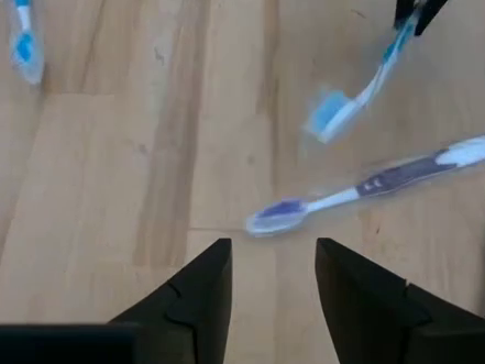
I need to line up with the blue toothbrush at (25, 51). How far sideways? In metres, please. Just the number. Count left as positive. 0.132
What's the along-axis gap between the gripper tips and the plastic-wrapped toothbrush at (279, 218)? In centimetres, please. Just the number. 7.9
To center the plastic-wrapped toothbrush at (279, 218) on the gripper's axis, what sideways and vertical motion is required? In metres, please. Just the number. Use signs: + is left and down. (-0.011, 0.025)
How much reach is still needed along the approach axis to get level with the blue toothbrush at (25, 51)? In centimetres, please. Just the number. 11.9
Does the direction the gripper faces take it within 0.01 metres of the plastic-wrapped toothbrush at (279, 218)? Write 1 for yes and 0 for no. 0
